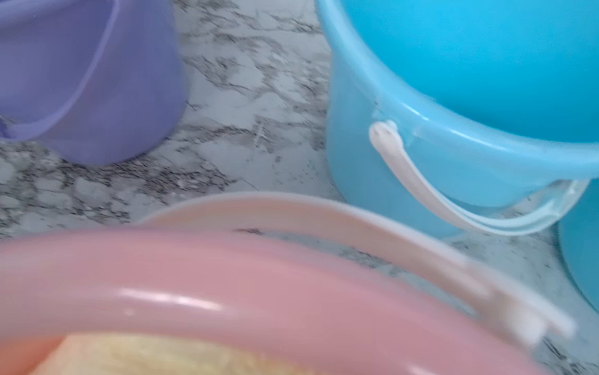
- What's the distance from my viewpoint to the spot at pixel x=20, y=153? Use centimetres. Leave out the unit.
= 33.3
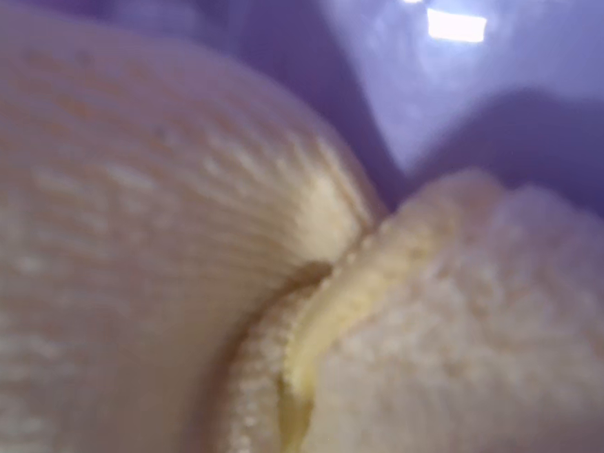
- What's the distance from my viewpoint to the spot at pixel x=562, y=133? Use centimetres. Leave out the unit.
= 6.1
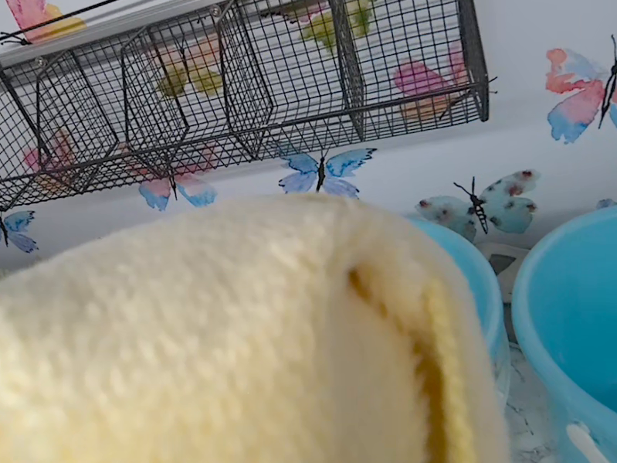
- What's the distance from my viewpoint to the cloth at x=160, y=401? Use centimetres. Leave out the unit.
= 4.9
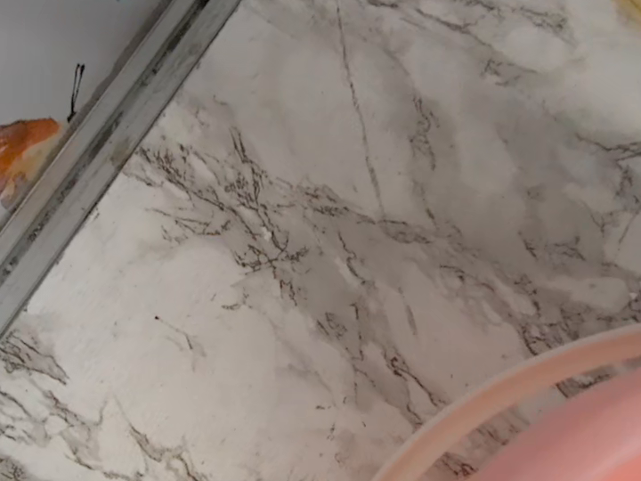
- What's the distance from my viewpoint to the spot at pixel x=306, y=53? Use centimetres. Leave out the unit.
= 35.5
